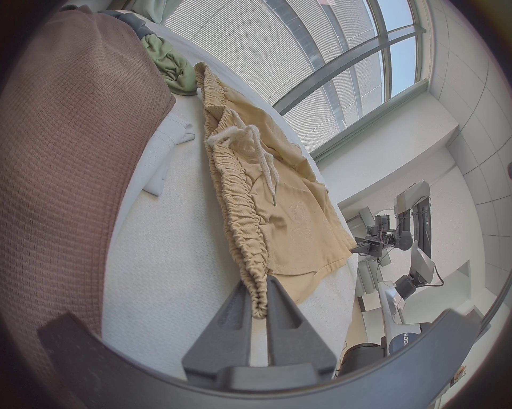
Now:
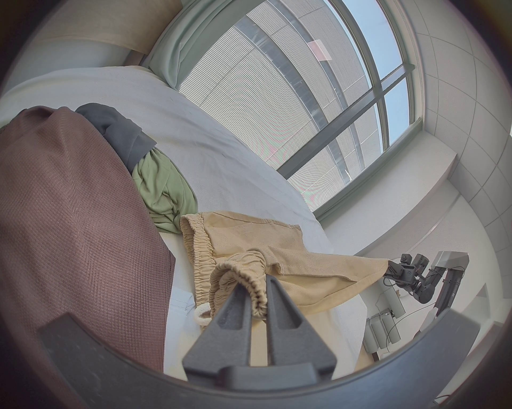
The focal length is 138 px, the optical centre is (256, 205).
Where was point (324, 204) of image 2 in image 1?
[319, 147]
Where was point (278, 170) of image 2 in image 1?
[272, 106]
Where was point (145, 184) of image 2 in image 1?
[152, 48]
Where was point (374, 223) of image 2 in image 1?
[367, 171]
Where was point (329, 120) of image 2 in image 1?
[327, 62]
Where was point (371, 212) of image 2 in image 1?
[365, 160]
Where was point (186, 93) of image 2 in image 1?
[173, 27]
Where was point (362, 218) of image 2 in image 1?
[355, 165]
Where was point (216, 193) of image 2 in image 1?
hidden
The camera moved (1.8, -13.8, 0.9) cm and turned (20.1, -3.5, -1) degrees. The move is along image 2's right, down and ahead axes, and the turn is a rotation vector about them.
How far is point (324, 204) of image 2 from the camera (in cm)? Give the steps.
Same point in image 1: (319, 147)
Lens distortion: too large to triangulate
Estimated depth ≈ 196.5 cm
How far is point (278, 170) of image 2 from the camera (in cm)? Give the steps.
Same point in image 1: (272, 106)
Lens distortion: too large to triangulate
Estimated depth ≈ 156.1 cm
